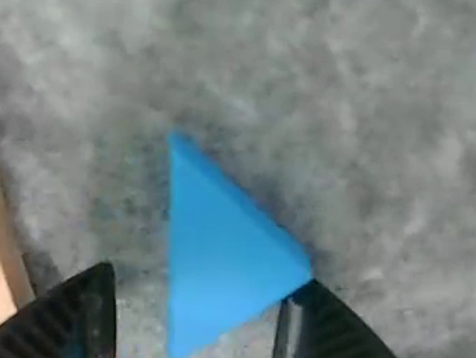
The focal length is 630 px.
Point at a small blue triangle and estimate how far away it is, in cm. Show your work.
Position in the image: (224, 251)
Edges: (170, 250), (305, 251)
Apparent size = sqrt((305 - 170)**2 + (251 - 250)**2) = 135 px
Real size ~ 2.4 cm
Depth = focal length * real size / apparent size = 630 * 2.4 / 135 = 11.2 cm
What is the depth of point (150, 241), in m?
0.12
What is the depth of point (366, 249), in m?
0.12
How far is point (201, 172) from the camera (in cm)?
10.4
